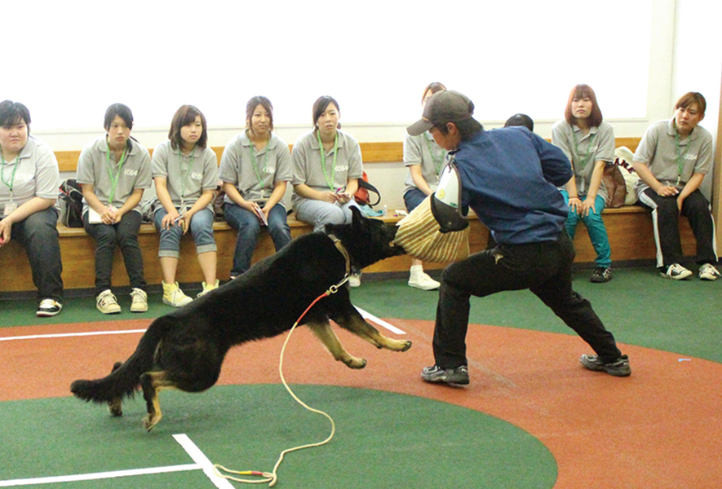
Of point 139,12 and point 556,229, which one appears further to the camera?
point 139,12

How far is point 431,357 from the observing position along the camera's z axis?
187 inches

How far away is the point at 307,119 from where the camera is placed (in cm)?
827

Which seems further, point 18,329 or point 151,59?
point 151,59

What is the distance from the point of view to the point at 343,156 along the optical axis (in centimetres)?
727

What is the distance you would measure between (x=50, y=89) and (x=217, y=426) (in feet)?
17.8

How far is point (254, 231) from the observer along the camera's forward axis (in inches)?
261

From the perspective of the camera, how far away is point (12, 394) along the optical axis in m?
4.02

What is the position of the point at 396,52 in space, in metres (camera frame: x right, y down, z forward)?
(0.40, -2.21, 8.54)

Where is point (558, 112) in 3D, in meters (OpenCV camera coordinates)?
(2.40, -1.60, 9.05)

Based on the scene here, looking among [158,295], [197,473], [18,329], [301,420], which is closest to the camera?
[197,473]

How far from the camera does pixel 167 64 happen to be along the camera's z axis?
793 cm

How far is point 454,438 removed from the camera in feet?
11.1

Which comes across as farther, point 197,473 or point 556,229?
point 556,229

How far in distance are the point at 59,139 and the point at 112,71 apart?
3.09ft

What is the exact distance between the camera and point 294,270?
12.5ft

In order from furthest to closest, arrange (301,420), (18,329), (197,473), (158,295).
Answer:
1. (158,295)
2. (18,329)
3. (301,420)
4. (197,473)

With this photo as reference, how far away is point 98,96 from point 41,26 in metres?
0.87

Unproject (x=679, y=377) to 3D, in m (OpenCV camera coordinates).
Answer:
(1.83, 0.77, 4.27)

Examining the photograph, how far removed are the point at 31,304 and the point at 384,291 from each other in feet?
10.1

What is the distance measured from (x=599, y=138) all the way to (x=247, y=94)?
376 centimetres

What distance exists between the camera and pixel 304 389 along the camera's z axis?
13.5ft

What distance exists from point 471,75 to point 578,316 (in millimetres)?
5215
